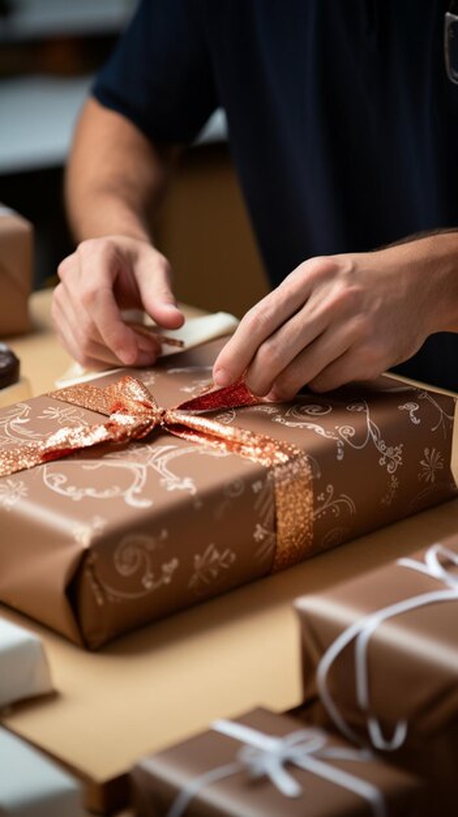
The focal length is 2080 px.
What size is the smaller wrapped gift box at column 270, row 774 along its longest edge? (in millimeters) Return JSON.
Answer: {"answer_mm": 162}
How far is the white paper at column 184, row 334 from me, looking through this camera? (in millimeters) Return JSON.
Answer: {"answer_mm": 1747}
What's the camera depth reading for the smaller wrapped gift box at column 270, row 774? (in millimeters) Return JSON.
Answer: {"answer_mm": 1168}
